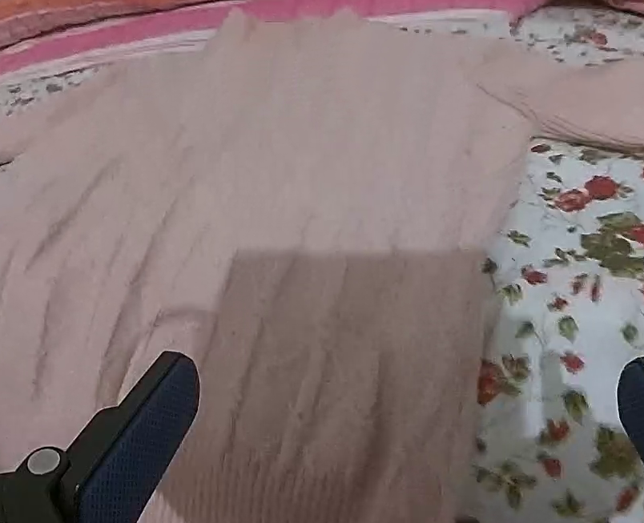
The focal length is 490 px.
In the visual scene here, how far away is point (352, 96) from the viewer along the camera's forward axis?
309 millimetres

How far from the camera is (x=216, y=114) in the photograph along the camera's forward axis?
0.336m

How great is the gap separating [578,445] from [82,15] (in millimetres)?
701

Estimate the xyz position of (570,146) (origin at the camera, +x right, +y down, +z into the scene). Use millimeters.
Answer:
(133, -61, 237)

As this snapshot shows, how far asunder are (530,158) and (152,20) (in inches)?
19.48

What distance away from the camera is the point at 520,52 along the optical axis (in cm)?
34.7

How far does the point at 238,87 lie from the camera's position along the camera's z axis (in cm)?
36.4

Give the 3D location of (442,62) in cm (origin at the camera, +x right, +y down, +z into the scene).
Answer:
(8.7, -14.8, 33.8)

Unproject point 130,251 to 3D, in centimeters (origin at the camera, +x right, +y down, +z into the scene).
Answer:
(-9.5, -0.3, 23.3)

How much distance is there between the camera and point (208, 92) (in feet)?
1.210

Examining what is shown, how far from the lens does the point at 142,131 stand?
34.1 centimetres

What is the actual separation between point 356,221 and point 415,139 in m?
0.073

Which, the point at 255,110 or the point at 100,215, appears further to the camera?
the point at 255,110

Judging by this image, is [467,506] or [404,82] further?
[404,82]

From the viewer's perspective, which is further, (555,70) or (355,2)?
(355,2)

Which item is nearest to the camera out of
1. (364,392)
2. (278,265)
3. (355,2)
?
(364,392)

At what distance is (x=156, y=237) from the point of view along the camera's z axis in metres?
0.236

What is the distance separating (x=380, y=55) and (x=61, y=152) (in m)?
0.263

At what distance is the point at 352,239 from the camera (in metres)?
0.208

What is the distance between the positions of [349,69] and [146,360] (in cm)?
25.4

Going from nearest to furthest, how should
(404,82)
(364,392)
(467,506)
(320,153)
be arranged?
(467,506), (364,392), (320,153), (404,82)

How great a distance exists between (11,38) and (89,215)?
57.2 centimetres

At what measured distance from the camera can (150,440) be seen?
3.57 inches
